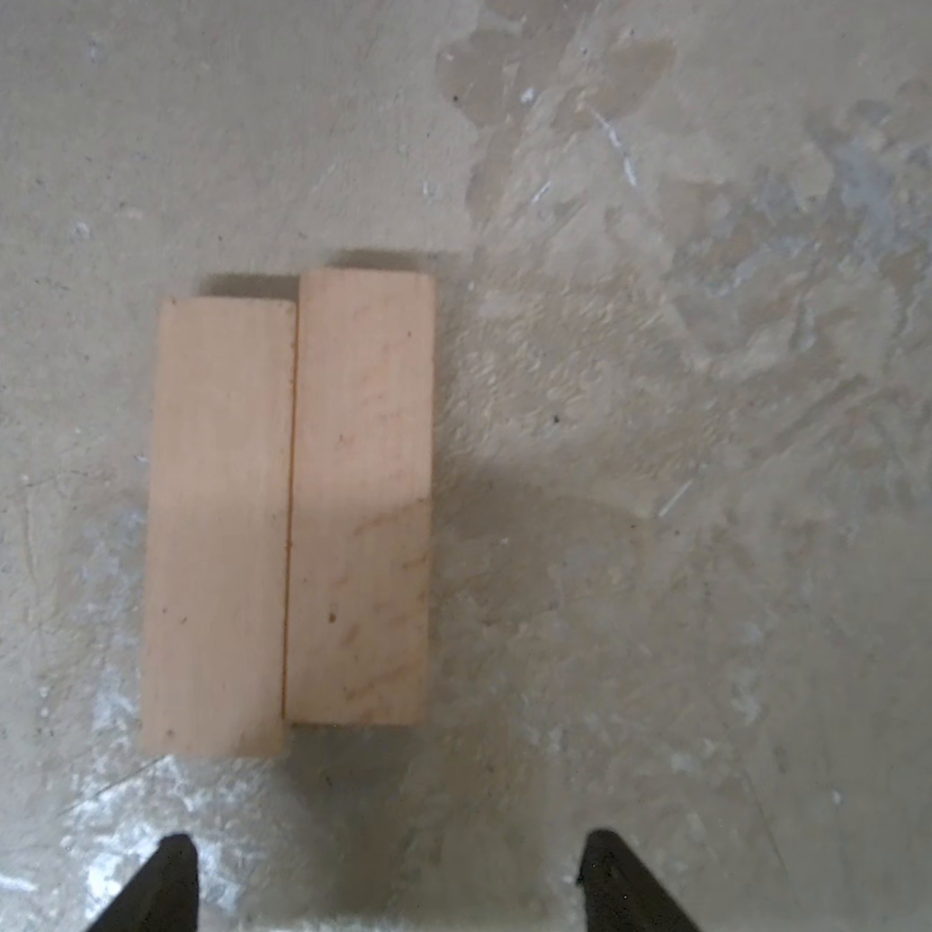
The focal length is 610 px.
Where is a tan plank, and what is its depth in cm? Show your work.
Pixel: (367, 316)
Opposite edges: (354, 723), (367, 271)
Span in the image = sqrt((367 - 354)**2 + (723 - 271)**2) = 452 px
Actual span ~ 7.4 cm
Distance = focal length * actual span / span in the image = 610 * 7.4 / 452 = 10.0 cm
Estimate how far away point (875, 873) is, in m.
0.12
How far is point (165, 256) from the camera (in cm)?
12.2
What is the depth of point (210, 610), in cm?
10.5
